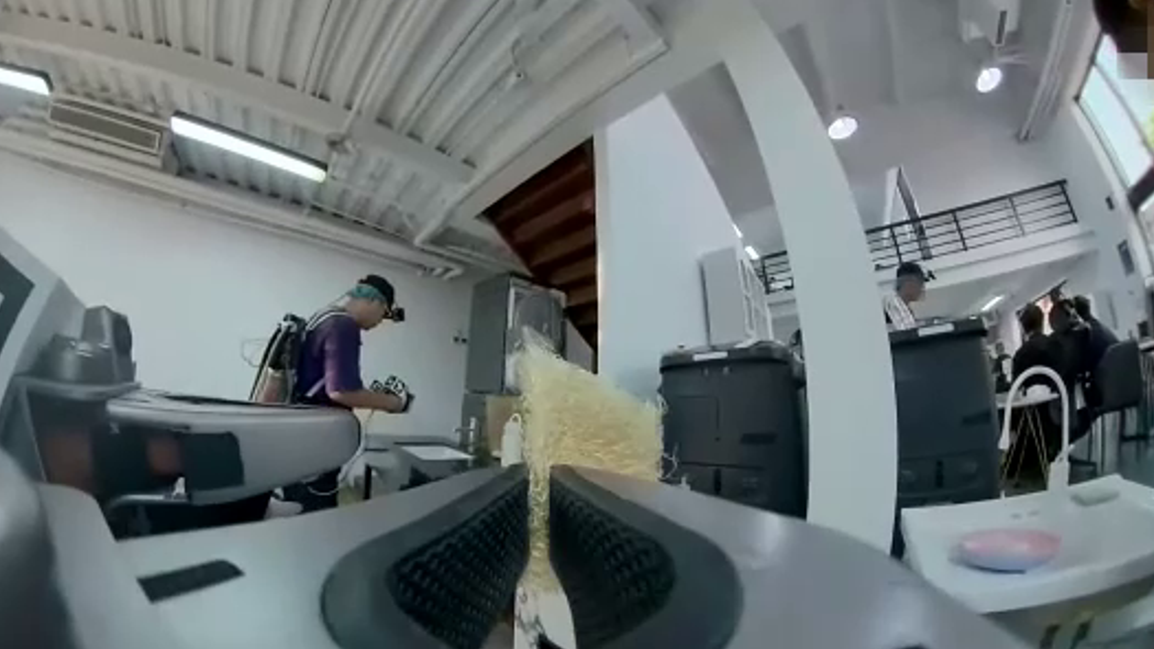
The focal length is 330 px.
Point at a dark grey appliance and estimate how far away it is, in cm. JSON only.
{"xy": [511, 306], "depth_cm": 240.9}
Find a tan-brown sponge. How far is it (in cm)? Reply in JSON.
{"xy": [579, 421], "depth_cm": 11.9}
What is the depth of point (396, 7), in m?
1.385
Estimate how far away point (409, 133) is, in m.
2.385
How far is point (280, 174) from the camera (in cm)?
277.4
